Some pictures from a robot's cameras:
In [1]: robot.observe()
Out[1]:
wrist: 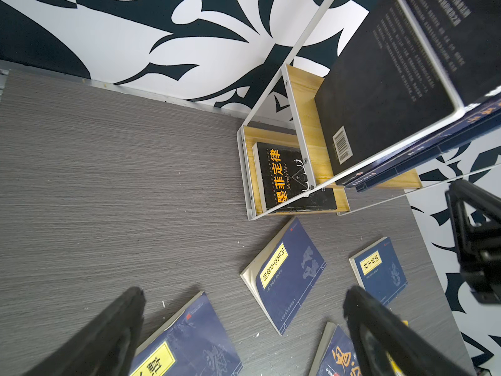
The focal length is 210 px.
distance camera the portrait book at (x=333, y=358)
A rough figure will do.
About 17 inches.

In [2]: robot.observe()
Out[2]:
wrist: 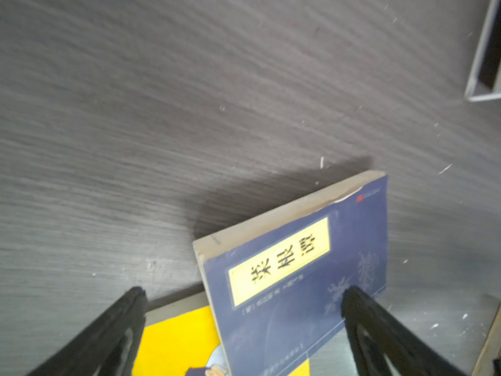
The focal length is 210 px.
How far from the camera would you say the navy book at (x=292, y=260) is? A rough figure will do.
About 7 inches.

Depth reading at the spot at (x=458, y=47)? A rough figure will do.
About 9 inches.

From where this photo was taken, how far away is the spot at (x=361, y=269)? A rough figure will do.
About 8 inches.

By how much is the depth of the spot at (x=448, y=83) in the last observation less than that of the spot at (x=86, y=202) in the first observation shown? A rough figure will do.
3 inches.

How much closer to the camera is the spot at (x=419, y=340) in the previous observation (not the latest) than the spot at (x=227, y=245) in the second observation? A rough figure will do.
3 inches.

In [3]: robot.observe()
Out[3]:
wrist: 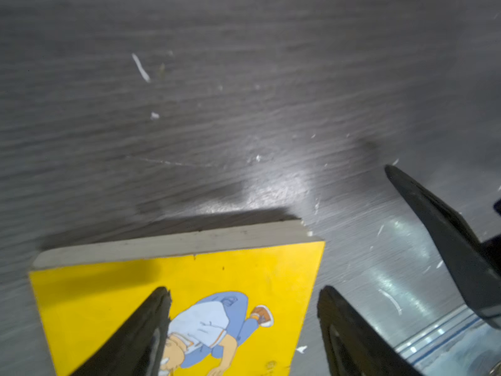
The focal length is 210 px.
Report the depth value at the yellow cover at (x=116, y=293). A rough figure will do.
About 4 inches.

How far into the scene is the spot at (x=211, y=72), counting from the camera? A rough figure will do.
About 4 inches.

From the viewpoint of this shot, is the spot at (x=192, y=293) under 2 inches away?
No.

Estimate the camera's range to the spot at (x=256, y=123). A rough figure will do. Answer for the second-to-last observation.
About 7 inches.

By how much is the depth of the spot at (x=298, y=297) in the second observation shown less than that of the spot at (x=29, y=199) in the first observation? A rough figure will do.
5 inches.

